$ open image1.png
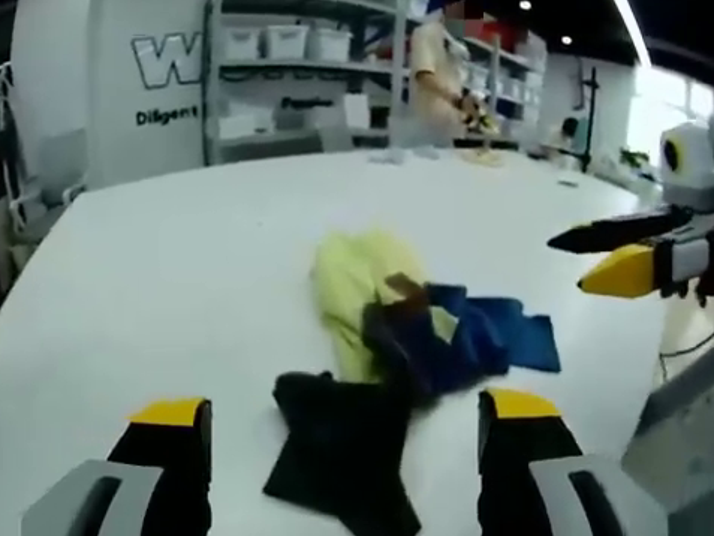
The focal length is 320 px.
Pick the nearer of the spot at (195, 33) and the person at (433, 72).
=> It's the person at (433, 72).
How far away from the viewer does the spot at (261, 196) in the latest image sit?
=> 0.67 meters.
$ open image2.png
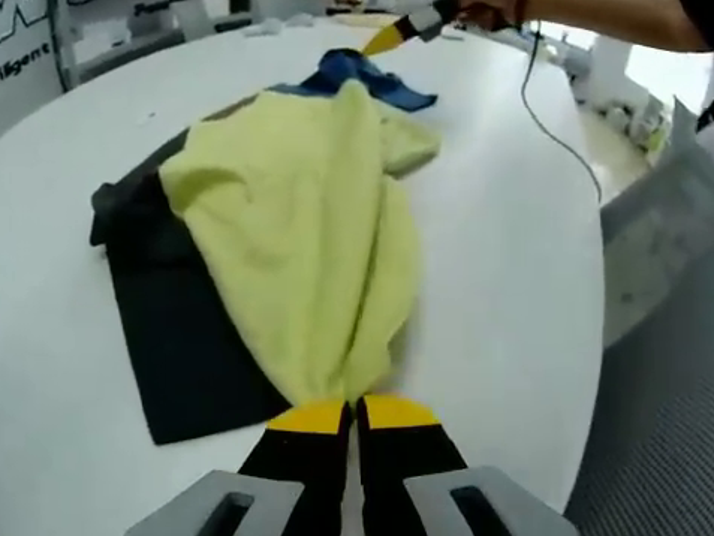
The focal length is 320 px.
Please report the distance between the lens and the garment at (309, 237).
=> The depth is 0.21 meters.
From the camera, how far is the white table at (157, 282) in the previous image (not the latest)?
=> 0.36 meters from the camera.
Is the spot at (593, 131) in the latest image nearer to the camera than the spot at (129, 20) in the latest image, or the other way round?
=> The spot at (129, 20) in the latest image, it seems.
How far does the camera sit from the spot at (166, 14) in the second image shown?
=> Depth: 1.47 meters.
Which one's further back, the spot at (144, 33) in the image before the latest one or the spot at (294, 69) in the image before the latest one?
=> The spot at (294, 69) in the image before the latest one, by depth.
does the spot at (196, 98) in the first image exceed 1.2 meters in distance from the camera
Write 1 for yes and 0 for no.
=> 1
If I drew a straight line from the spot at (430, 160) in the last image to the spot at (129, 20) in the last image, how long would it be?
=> About 2.77 meters apart.
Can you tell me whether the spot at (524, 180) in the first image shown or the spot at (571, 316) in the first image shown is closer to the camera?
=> The spot at (571, 316) in the first image shown is nearer the lens.
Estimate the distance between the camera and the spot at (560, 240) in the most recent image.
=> About 0.26 meters.
